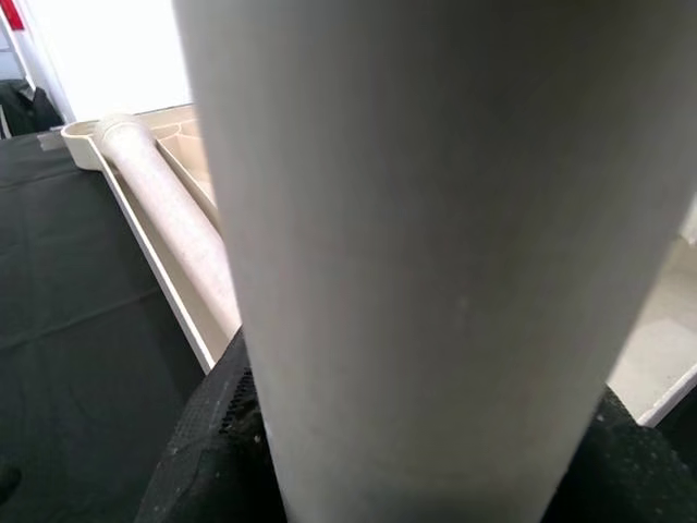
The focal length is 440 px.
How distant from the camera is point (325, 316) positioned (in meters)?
0.052

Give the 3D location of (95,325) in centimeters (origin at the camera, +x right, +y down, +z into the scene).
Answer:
(-14.8, 4.0, 25.7)

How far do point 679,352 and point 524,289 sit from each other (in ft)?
0.793

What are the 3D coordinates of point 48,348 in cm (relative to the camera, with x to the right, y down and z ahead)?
(-16.5, 5.0, 24.2)

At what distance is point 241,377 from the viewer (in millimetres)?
67

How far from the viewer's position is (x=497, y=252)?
4.5cm

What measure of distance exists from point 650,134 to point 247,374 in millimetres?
59

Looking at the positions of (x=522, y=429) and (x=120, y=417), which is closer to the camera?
(x=522, y=429)

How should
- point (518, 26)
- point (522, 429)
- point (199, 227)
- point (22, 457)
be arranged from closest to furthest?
1. point (518, 26)
2. point (522, 429)
3. point (22, 457)
4. point (199, 227)

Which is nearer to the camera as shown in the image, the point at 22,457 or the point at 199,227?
the point at 22,457

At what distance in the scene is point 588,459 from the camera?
0.207 feet

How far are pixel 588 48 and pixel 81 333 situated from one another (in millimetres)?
282

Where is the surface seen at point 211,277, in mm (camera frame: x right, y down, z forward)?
(-75, 11, 243)

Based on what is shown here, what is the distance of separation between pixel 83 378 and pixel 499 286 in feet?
0.792

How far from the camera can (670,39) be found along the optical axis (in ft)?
0.122

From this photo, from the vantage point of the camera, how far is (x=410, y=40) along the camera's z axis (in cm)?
3.8

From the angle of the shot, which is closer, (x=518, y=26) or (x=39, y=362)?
(x=518, y=26)

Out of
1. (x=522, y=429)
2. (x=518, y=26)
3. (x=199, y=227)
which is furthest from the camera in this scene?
(x=199, y=227)

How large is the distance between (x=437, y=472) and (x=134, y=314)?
0.245 m

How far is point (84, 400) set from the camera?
214 mm

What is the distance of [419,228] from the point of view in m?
0.045

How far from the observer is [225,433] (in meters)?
0.061
